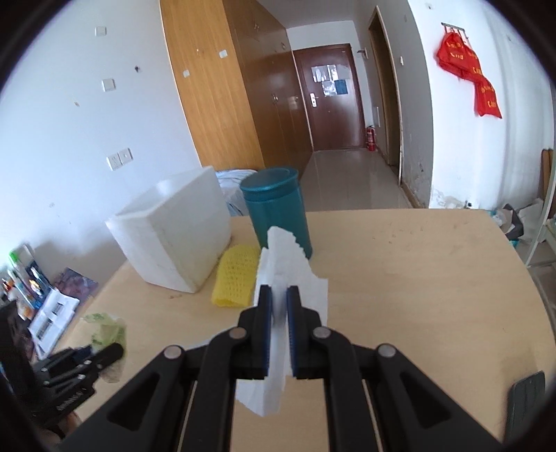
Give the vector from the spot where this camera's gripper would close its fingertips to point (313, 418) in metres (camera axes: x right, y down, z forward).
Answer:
(0.033, 0.141, 0.020)

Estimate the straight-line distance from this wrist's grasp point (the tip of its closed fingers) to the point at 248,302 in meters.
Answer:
0.179

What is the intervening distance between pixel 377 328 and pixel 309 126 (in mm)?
3843

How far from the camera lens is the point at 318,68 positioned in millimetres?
2718

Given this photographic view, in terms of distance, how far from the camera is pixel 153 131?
1.160m

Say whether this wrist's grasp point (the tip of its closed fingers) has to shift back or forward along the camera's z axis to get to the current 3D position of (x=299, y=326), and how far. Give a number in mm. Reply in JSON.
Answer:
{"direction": "back", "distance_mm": 45}

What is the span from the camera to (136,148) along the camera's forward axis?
3.456ft

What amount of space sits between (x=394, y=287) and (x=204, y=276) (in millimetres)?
303

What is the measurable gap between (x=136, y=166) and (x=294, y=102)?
2.354 m

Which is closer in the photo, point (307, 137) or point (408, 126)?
point (408, 126)

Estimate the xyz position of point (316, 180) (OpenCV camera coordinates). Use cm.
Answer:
(46.4, -68.0, 250.5)

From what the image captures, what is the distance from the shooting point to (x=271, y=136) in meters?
1.715

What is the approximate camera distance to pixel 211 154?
1.620 meters

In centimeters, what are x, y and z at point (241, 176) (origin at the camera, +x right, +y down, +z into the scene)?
(-27.8, -45.3, 153.7)

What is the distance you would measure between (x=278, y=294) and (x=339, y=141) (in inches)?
154.37

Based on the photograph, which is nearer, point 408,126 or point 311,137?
point 408,126

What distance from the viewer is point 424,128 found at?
3.591ft

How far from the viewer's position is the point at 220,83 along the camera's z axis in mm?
1230

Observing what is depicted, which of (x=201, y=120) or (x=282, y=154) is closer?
(x=201, y=120)

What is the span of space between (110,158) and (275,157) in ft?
4.404

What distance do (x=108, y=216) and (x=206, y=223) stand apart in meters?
0.994

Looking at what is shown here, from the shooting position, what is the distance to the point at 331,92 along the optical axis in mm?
2945

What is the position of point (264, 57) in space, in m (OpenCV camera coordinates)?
(-0.137, -1.766, 1.543)

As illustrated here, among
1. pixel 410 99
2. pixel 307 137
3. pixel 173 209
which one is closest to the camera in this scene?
pixel 173 209

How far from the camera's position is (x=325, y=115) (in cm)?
323.1

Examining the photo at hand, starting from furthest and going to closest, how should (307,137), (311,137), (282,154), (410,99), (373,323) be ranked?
1. (311,137)
2. (307,137)
3. (282,154)
4. (410,99)
5. (373,323)

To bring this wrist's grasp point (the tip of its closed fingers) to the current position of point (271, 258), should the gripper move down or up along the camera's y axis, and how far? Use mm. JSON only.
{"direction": "up", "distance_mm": 23}
